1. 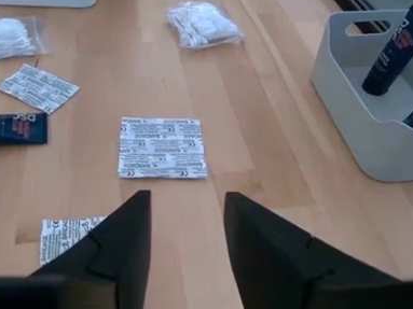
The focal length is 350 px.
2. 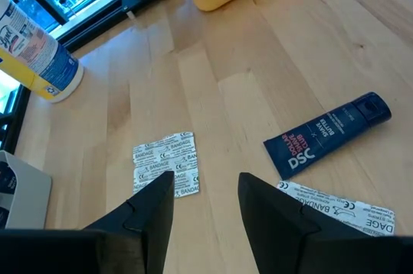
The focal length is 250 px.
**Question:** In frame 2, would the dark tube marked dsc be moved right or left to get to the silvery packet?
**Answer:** Left

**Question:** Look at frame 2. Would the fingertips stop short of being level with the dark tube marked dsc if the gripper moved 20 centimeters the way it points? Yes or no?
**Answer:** No

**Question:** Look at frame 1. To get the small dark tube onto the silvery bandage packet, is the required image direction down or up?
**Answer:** Down

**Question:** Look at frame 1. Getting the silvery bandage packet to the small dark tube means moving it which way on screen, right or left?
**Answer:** Right

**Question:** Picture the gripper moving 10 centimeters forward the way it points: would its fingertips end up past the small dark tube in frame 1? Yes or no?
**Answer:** No

